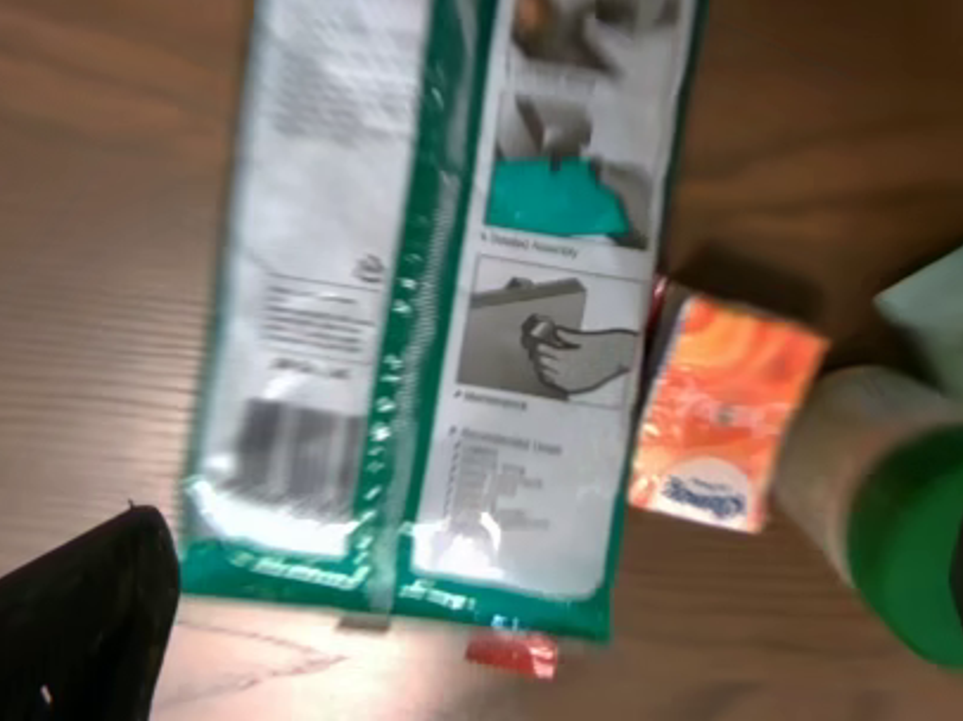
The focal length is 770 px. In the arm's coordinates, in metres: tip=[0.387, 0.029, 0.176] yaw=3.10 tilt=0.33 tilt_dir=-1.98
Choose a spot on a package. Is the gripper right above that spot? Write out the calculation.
Package: at (475, 36)
Where the gripper would land: (497, 350)
Gap right in the image ~ -0.006 m
Gap up in the image ~ 0.093 m
Image right, in the arm's axes = (cos(yaw), sin(yaw)) = (cos(3.10), sin(3.10)) = (-0.999, 0.042)
Image up, in the arm's axes = (-sin(yaw), cos(yaw)) = (-0.042, -0.999)
Move = gap right * image right + gap up * image up = -0.006 * (-0.999, 0.042) + 0.093 * (-0.042, -0.999) = (0.002, -0.093) m
New position = tip + move = (0.387, 0.029) + (0.002, -0.093) = (0.389, -0.064) m
Length of the move = sqrt(0.002**2 + (-0.093)**2) = 0.093 m
Lined up (within 0.02 m)? 0.093 >= 0.02, so no
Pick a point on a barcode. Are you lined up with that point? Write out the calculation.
Barcode: at (302, 439)
Where the gripper would land: (497, 350)
Gap right in the image ~ -0.059 m
Gap up in the image ~ -0.026 m
Image right, in the arm's axes = (cos(yaw), sin(yaw)) = (cos(3.10), sin(3.10)) = (-0.999, 0.042)
Image up, in the arm's axes = (-sin(yaw), cos(yaw)) = (-0.042, -0.999)
Move = gap right * image right + gap up * image up = -0.059 * (-0.999, 0.042) + (-0.026) * (-0.042, -0.999) = (0.060, 0.023) m
New position = tip + move = (0.387, 0.029) + (0.060, 0.023) = (0.447, 0.052) m
Length of the move = sqrt(0.060**2 + 0.023**2) = 0.064 m
Lined up (within 0.02 m)? 0.064 >= 0.02, so no
